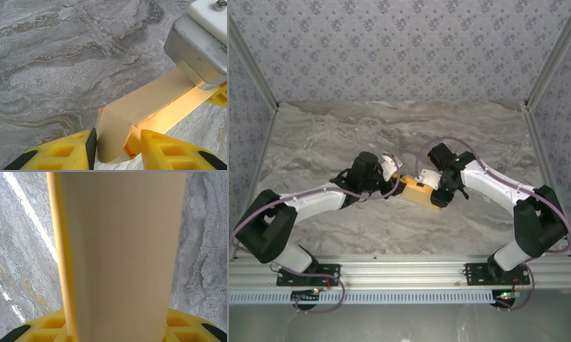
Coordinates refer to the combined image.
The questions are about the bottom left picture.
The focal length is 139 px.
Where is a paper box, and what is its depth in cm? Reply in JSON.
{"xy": [120, 250], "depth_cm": 4.5}
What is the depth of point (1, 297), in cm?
16.3
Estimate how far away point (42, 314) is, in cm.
17.0
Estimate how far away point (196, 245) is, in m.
0.151
